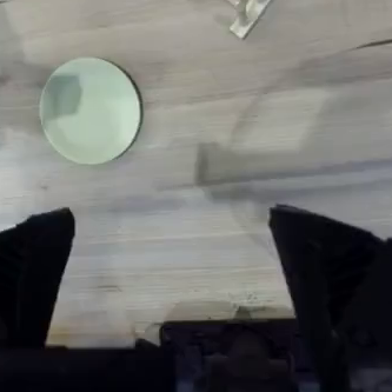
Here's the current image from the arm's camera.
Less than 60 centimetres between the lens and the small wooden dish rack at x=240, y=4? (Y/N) Y
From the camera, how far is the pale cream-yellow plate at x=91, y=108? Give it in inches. 18.3 inches
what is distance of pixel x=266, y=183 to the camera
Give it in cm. 45.4 centimetres
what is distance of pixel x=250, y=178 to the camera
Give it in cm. 45.6 centimetres
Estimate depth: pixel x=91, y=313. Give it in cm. 51.3 centimetres
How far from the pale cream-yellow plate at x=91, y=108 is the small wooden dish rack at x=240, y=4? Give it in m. 0.188 metres
